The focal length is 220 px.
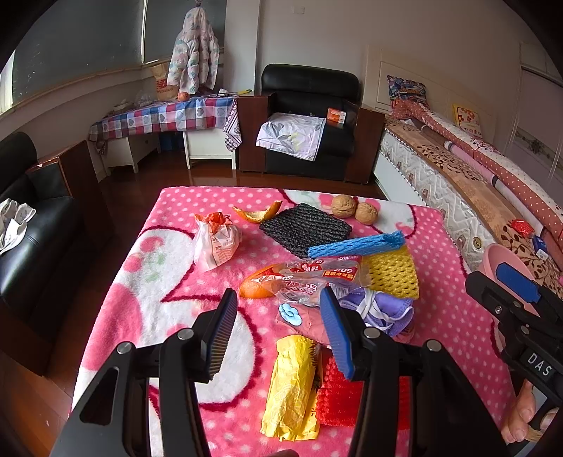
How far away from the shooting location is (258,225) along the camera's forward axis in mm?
298

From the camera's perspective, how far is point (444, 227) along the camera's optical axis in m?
0.330

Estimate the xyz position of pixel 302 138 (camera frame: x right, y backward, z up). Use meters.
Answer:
(0.135, -1.199, 0.600)

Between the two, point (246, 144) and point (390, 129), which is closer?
point (390, 129)

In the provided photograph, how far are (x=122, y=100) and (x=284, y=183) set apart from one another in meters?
1.744

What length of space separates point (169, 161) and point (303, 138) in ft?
3.868

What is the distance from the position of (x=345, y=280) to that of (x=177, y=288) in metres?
0.174

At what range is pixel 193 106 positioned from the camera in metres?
1.121

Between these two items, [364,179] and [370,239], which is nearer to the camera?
[370,239]

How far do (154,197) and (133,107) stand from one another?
0.973 metres

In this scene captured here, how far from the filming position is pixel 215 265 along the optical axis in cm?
23.8

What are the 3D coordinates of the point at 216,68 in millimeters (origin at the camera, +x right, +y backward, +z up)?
(-492, -1237, 1315)

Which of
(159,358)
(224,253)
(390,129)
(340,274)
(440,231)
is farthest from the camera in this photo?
(390,129)

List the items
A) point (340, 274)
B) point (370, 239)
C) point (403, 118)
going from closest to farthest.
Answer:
point (340, 274) < point (370, 239) < point (403, 118)

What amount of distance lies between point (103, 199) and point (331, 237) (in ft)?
3.595

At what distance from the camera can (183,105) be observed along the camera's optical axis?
3.658 feet

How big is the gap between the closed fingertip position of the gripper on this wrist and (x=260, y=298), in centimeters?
9.2

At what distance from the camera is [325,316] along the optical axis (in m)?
0.108

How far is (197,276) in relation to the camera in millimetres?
230

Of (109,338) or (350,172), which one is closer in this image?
(109,338)

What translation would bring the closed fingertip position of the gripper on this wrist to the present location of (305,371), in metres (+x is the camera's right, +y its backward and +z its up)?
(0.020, -0.015, -0.069)

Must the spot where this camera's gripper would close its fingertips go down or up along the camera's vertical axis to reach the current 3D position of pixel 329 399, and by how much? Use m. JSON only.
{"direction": "down", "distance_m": 0.079}

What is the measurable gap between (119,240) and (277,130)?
3.626ft

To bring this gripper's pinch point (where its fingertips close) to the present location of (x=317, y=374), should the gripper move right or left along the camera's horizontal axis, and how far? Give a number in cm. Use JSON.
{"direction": "right", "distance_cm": 3.1}

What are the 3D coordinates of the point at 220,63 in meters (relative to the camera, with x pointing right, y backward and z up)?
(-0.519, -1.369, 1.520)

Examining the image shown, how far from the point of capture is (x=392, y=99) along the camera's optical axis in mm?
1364

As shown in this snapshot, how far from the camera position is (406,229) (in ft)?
1.045
